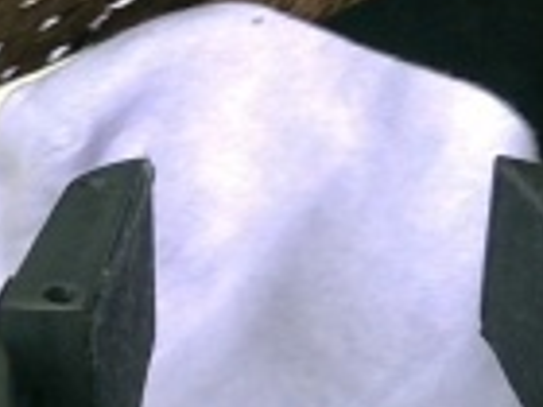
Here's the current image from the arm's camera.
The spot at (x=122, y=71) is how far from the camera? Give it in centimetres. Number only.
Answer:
14.0
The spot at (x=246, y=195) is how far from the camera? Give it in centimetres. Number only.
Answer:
12.5
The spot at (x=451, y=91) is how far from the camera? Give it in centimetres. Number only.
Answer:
12.2
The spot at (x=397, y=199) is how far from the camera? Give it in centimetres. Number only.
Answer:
11.8
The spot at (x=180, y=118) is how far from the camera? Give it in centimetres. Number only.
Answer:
13.5
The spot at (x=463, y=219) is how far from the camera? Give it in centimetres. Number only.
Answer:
11.4
